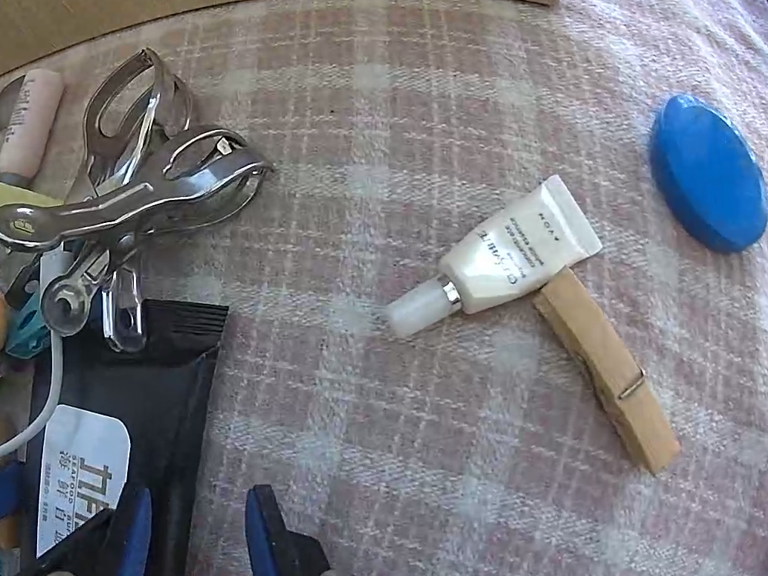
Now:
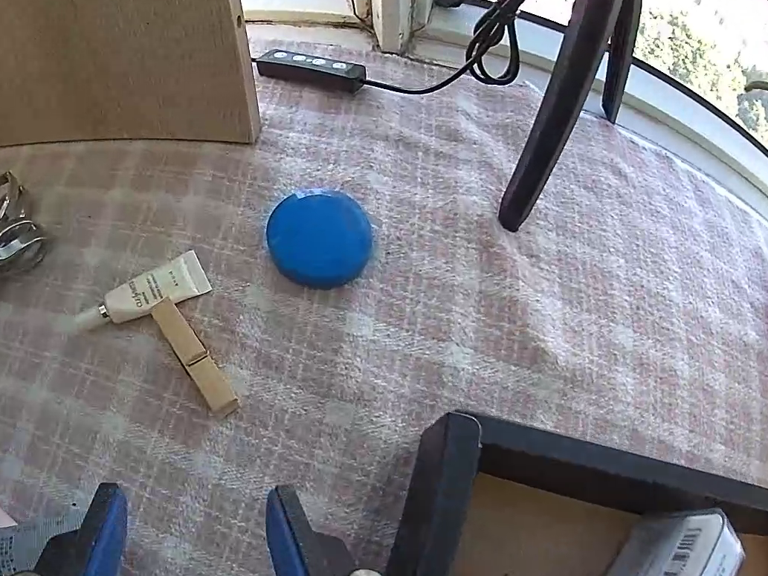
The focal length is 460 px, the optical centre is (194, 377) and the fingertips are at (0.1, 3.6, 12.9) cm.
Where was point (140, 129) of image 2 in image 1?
out of view
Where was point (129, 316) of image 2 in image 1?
[495, 300]
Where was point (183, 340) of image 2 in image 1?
[611, 351]
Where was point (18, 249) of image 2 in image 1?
[230, 178]
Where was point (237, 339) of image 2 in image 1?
[652, 337]
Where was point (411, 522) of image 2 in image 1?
out of view
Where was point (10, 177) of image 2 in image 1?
[154, 57]
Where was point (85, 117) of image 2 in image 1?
out of view
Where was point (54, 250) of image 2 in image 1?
[279, 174]
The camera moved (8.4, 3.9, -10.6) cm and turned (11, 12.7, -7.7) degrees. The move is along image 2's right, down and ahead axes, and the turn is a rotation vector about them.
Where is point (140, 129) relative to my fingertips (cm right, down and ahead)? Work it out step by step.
In image 1: out of view, so can't triangulate
Depth by eye ≈ 24.7 cm
Right of the camera ≈ -3.3 cm
Down from the camera ≈ -15.0 cm
Offset = (right, down, depth) − fingertips = (-3.3, -15.0, 24.7) − (0.1, 3.6, 12.9) = (-3.4, -18.6, 11.8) cm
Between the fingers? no
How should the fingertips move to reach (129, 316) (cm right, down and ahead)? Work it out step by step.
In image 1: (495, 300)
Lens distortion: too large to triangulate
Depth by eye ≈ 21.7 cm
Right of the camera = (x − centre x) × depth / focal length = (129 − 194) × 21.7 / 460 = -3.1 cm
Down from the camera = (y − centre y) × depth / focal length = (316 − 377) × 21.7 / 460 = -2.9 cm
Offset = (right, down, depth) − fingertips = (-3.1, -2.9, 21.7) − (0.1, 3.6, 12.9) = (-3.2, -6.5, 8.8) cm
Between the fingers? no
